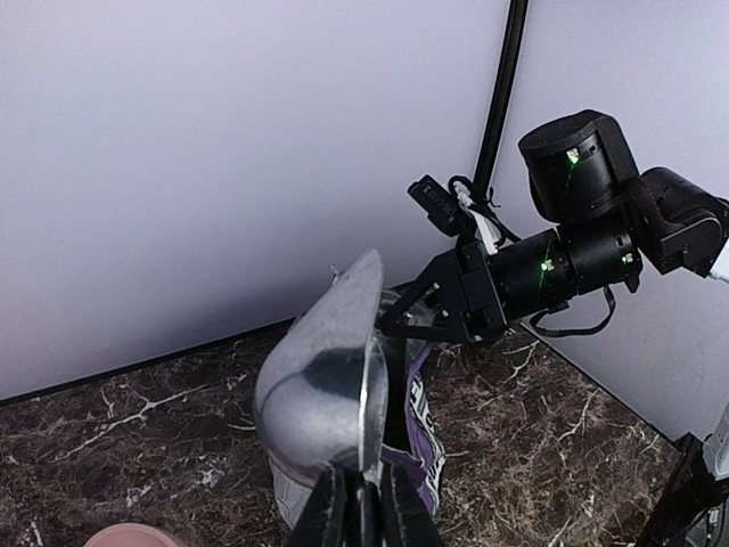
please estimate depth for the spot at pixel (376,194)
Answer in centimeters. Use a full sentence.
From where the picture was taken, the spot at pixel (376,194) is about 76.5 centimeters away.
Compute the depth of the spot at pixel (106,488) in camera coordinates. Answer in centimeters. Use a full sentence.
From the viewpoint of this photo, the spot at pixel (106,488) is 39.7 centimeters away.
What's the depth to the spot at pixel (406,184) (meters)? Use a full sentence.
Along the camera's viewing axis, the spot at pixel (406,184) is 0.795 meters out.
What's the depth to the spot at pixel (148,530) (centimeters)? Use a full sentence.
The z-distance from the camera to the spot at pixel (148,530) is 32.9 centimeters.
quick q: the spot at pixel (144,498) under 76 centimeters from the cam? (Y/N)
Y
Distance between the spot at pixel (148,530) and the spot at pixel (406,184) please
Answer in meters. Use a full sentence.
From the spot at pixel (148,530) to the spot at pixel (406,184) it is 0.745 meters.
